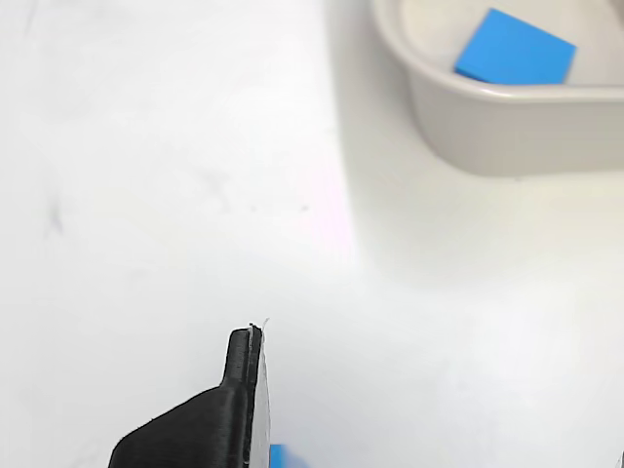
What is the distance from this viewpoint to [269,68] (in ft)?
1.190

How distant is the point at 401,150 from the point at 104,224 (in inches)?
6.07

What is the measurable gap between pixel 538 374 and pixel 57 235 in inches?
9.68

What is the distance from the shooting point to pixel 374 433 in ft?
0.904

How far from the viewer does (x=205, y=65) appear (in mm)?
366

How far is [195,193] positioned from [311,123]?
2.75 inches

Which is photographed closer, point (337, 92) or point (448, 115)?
point (448, 115)

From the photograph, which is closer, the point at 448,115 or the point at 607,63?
the point at 448,115

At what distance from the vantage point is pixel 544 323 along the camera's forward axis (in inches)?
11.51

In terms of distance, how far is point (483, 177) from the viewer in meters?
0.325

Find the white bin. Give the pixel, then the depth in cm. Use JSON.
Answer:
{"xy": [487, 136], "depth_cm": 28.2}

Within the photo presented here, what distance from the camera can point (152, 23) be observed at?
385 millimetres

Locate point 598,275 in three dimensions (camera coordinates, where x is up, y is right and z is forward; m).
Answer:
(-0.019, 0.129, 0.300)

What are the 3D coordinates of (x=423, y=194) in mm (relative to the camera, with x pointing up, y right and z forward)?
(20, 45, 323)

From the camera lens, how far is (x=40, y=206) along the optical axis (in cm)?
33.0

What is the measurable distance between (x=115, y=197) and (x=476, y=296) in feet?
0.607

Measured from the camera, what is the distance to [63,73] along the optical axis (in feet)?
1.219

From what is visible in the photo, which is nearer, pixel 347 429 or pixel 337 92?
pixel 347 429
